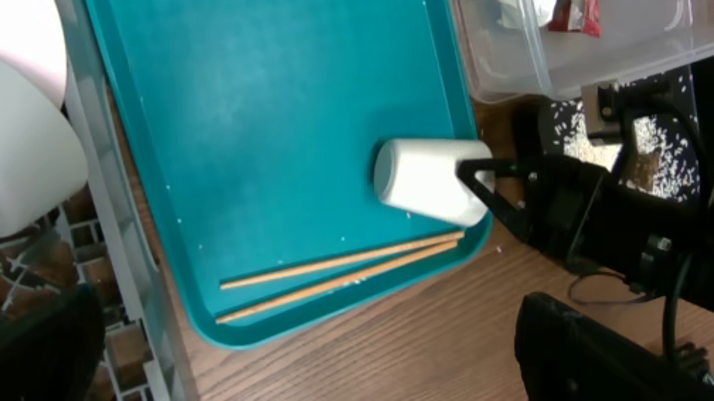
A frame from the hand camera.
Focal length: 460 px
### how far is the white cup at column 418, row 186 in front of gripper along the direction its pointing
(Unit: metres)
About 0.258 metres along the axis.

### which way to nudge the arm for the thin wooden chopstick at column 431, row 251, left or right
The answer is right.

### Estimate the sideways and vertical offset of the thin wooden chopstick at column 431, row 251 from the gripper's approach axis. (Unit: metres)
It's 0.117 metres right and 0.218 metres down.

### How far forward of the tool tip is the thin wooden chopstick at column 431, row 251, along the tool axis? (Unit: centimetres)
Around 28.9 centimetres to go.

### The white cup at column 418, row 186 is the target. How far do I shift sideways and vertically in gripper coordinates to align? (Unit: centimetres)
Move 8.8 centimetres right and 12.5 centimetres down.

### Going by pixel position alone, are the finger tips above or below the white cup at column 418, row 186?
The finger tips appear below the white cup at column 418, row 186 in the photo.

